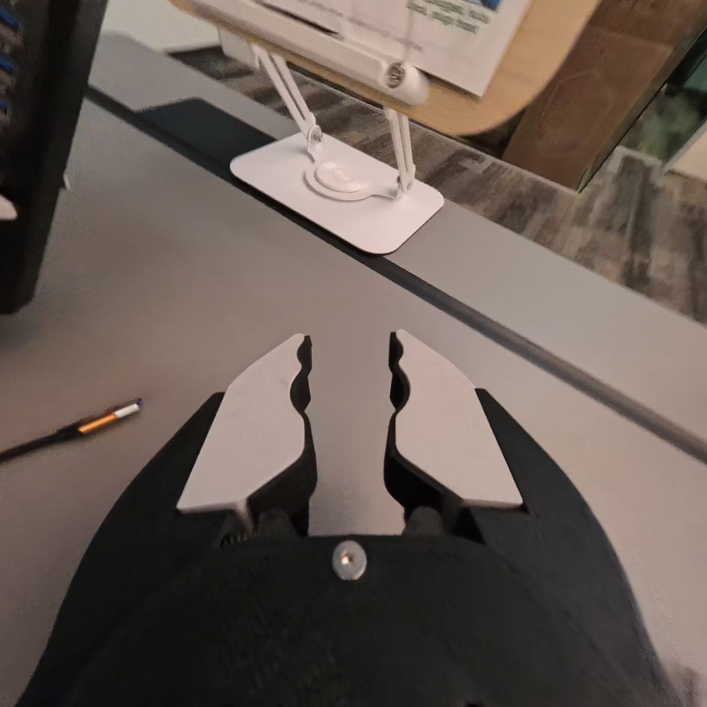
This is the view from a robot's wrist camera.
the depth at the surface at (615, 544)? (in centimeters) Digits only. 18
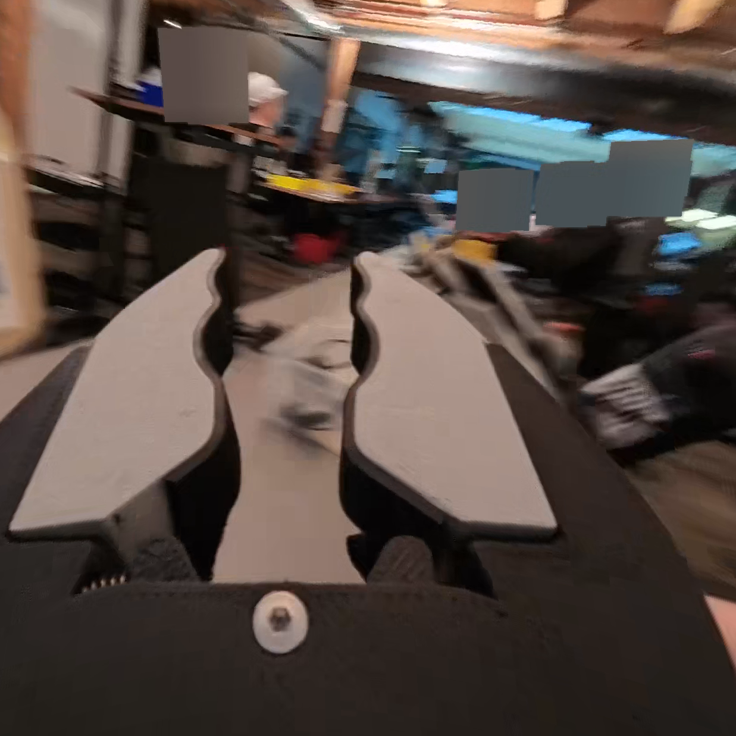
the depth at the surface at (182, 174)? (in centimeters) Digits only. 105
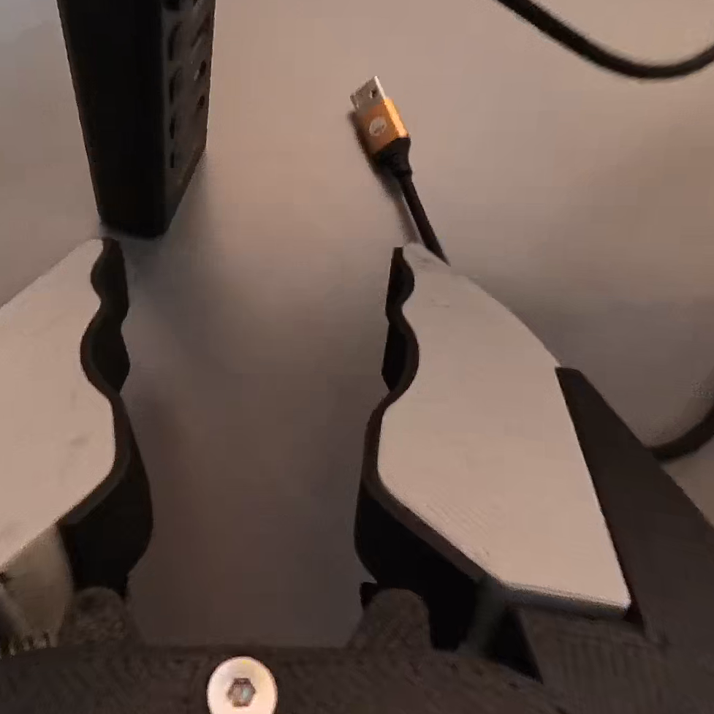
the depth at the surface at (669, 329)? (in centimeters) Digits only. 21
